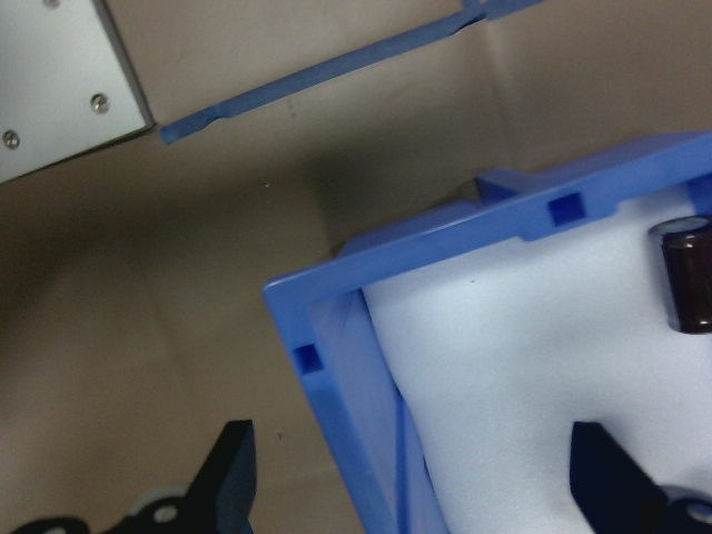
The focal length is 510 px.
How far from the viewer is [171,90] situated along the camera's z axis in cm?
29.2

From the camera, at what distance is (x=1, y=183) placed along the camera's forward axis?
310 mm

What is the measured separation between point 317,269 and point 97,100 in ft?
0.67

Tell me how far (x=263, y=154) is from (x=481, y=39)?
134 millimetres

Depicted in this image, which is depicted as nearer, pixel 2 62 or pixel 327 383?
pixel 327 383

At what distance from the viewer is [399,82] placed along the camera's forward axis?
282mm

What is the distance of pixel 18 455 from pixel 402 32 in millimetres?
369

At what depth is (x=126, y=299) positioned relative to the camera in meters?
0.32

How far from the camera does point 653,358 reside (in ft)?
0.91

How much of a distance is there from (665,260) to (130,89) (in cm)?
29.3

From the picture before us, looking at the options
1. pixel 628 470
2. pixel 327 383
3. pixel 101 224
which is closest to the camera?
pixel 628 470

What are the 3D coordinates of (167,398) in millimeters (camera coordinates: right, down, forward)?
(-125, 85, 332)

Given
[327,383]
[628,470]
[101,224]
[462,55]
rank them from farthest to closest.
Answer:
[101,224] > [462,55] > [327,383] > [628,470]

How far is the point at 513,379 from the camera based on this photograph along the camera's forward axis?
287 mm

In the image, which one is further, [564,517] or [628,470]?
[564,517]

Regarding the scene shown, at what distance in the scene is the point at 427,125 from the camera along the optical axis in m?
0.28

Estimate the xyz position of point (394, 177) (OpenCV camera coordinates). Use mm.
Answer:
(19, -51, 292)

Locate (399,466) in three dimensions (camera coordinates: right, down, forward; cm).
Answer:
(1.7, 8.9, 22.9)

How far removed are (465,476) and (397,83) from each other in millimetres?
227

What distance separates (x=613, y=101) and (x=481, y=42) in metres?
0.08

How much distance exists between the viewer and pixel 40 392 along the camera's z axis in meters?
0.34

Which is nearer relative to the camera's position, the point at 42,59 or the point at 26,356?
the point at 42,59

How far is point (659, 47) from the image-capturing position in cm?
26.8
